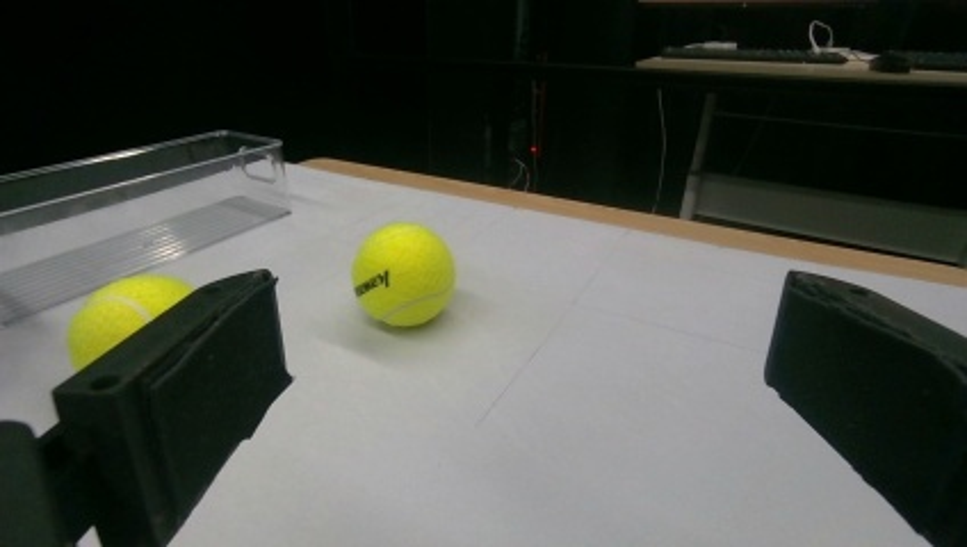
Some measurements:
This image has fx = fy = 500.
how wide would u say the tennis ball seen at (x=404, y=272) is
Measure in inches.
It's about 2.5 inches across.
